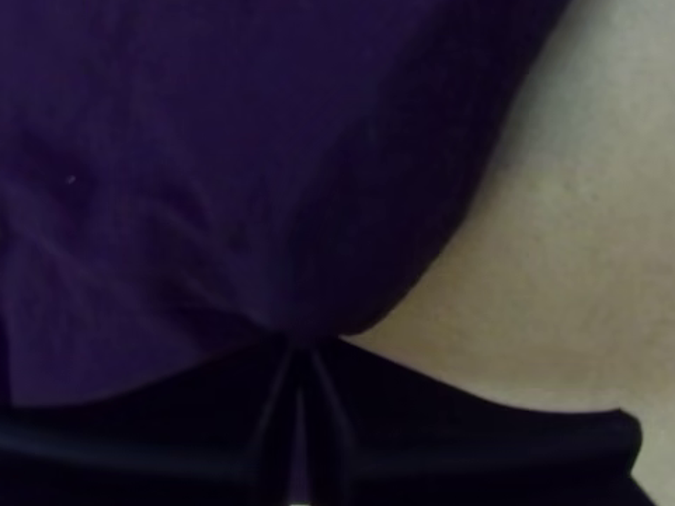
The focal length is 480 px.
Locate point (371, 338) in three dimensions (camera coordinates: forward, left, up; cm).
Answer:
(10.7, -0.8, -1.9)

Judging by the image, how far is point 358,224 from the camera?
3.84 inches

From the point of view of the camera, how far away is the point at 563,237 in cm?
9.0

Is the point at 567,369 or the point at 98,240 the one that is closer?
the point at 567,369

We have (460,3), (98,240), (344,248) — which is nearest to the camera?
(460,3)

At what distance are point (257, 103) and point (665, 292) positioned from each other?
0.320ft

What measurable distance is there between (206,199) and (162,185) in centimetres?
1.4

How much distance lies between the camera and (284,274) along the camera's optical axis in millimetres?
104

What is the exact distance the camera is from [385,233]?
0.10m

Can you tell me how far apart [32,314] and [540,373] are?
0.535 feet

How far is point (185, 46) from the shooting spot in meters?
0.10

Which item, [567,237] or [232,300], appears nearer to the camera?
[567,237]

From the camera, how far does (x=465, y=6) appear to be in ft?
0.26

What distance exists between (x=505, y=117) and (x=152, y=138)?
0.267ft

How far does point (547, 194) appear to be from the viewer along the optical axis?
0.09 metres

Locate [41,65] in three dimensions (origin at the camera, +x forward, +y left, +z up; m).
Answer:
(0.119, 0.090, 0.056)

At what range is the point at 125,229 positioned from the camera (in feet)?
0.39

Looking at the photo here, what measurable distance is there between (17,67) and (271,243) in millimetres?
107

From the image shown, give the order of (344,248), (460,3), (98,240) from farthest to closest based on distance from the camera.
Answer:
(98,240)
(344,248)
(460,3)

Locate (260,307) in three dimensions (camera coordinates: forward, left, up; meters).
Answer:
(0.109, 0.018, -0.013)

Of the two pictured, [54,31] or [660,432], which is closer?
[660,432]

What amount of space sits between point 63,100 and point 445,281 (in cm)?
11.5

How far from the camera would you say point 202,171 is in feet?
0.35
